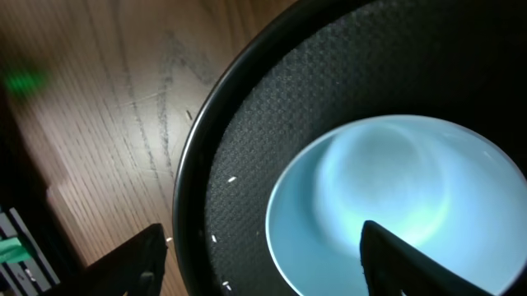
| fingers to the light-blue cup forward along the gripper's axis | 7.1 cm |
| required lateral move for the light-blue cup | right |
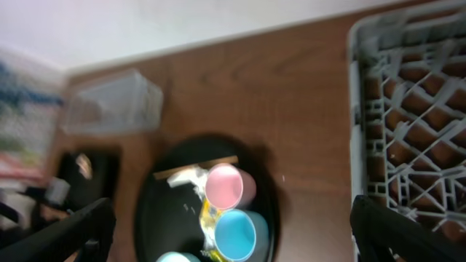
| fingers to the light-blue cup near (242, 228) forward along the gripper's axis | 25.6 cm |
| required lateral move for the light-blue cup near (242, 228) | right |
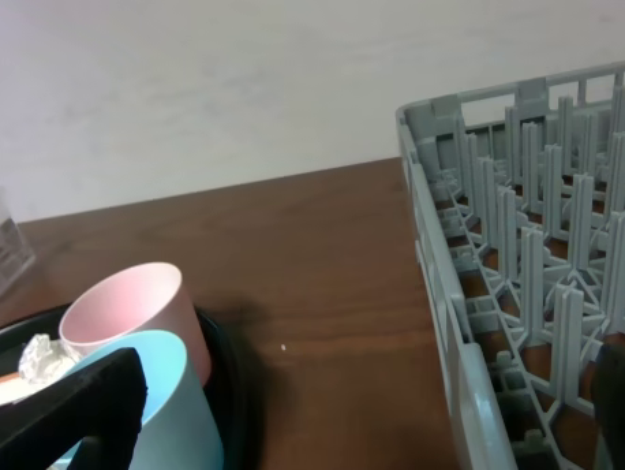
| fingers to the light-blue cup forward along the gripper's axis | 7.5 cm |
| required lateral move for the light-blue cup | left |
